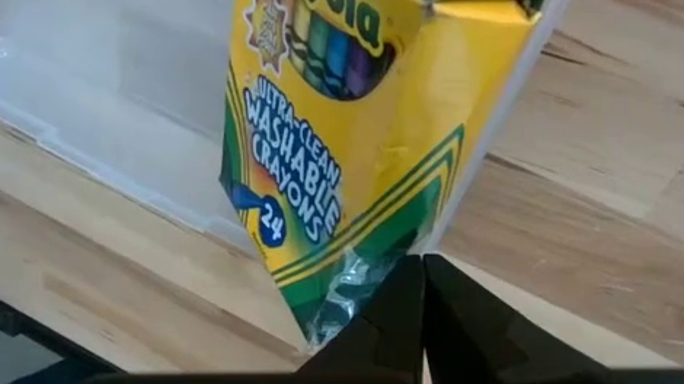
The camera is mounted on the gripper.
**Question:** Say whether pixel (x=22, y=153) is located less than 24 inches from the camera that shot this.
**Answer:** yes

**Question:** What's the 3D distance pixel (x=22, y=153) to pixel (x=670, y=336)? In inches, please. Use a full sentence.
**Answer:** The distance of pixel (x=22, y=153) from pixel (x=670, y=336) is about 11.8 inches.

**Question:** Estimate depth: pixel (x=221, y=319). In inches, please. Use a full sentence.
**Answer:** The distance from the camera to pixel (x=221, y=319) is 9.6 inches.

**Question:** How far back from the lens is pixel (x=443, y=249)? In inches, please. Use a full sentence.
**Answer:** Pixel (x=443, y=249) has a depth from the camera of 7.1 inches.

